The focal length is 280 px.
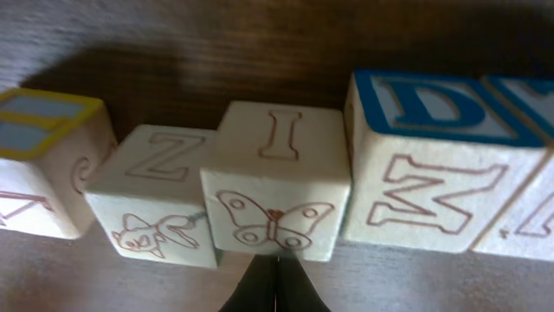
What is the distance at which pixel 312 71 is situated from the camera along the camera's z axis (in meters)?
0.07

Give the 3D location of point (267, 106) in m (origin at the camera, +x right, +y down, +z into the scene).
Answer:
(-0.002, -0.013, 0.076)

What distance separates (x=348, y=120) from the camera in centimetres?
6.7

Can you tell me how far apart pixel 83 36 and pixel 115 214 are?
48mm

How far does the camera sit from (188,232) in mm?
71

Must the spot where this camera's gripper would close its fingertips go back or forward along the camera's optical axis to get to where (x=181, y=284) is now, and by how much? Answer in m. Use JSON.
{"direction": "forward", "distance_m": 0.059}

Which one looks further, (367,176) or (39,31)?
(39,31)

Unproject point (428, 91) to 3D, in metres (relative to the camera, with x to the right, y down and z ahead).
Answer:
(0.033, -0.014, 0.060)

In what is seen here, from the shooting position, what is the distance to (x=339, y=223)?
2.44 inches

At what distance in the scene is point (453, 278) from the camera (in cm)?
12.1

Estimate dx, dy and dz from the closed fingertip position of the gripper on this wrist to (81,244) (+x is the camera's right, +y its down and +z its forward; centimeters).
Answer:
(-9.7, 1.0, 4.6)

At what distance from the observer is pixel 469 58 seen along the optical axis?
0.07 metres

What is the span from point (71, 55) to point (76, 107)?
0.56 inches

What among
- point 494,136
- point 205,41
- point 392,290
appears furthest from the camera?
point 392,290

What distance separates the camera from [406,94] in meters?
0.06

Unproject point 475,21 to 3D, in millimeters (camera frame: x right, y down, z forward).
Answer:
(44, -29, 61)

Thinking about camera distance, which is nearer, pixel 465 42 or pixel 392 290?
pixel 465 42

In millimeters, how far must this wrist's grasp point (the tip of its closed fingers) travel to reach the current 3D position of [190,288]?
86

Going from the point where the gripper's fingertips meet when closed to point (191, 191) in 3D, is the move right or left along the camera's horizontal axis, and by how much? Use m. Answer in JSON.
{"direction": "left", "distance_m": 0.019}

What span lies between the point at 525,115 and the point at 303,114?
45 millimetres

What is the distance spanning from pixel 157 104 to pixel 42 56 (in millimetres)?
34

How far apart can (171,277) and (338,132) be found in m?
0.13

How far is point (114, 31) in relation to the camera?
7.2cm

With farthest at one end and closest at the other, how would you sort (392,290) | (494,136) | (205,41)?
1. (392,290)
2. (205,41)
3. (494,136)

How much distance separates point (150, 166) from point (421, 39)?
7.3 cm

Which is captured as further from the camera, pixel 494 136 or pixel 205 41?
pixel 205 41

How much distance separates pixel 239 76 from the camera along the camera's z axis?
0.07m
